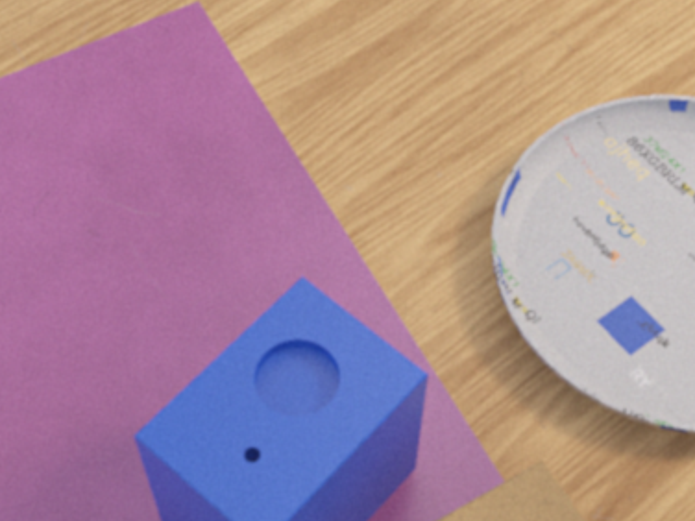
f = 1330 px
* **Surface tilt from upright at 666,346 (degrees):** 90
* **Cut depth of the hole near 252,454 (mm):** 9
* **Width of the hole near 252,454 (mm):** 5
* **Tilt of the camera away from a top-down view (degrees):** 31
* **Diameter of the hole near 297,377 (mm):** 23
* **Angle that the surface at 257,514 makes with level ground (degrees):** 0
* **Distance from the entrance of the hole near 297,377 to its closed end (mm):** 5
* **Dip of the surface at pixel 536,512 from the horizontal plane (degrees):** 0
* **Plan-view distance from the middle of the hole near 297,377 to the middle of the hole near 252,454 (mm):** 25
